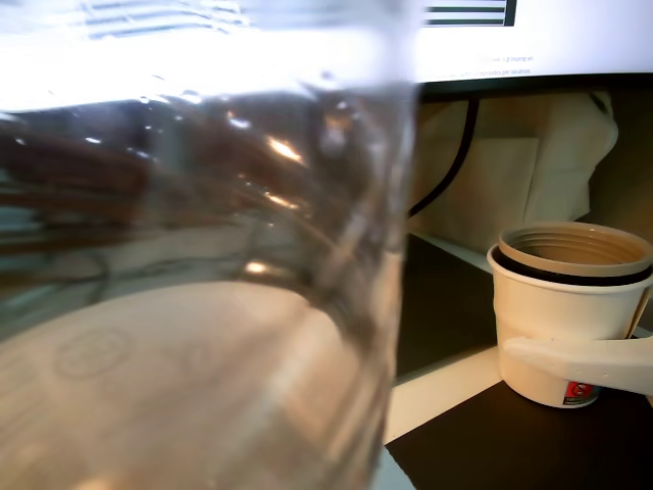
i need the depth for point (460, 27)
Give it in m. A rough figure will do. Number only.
0.17
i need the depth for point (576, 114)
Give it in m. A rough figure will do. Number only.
0.26
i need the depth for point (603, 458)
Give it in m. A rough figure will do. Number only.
0.16
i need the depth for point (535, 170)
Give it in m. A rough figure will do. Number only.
0.27
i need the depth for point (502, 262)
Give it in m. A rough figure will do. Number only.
0.17
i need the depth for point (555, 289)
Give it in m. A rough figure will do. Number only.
0.15
